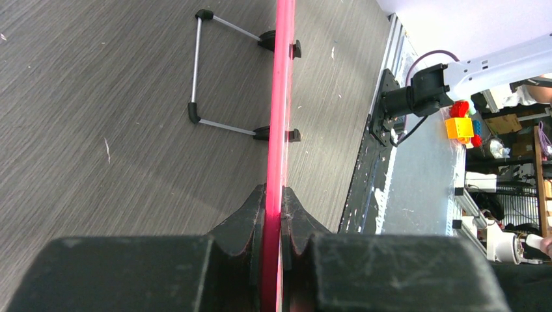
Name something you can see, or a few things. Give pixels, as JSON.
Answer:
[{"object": "wire stand", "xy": [196, 65]}]

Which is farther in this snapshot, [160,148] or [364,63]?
[364,63]

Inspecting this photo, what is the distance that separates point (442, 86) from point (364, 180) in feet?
0.775

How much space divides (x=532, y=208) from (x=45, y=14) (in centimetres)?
396.0

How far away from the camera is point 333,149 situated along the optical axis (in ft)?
1.720

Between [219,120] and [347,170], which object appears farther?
[347,170]

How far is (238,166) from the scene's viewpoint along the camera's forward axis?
15.02 inches

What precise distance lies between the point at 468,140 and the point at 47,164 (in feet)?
3.848

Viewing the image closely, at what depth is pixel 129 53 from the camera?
306 mm

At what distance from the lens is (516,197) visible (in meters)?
3.006

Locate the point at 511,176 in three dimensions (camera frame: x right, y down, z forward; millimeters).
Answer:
(2628, 207, 3091)

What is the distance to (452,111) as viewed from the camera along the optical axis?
3.169ft

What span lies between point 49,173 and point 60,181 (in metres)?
0.010

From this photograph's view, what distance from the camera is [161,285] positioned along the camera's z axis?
3.1 centimetres

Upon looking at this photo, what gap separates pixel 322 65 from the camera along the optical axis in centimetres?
53.5

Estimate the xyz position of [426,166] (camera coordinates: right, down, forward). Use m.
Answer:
(0.425, 0.025, 0.790)

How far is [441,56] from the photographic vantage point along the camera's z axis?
85.3 centimetres
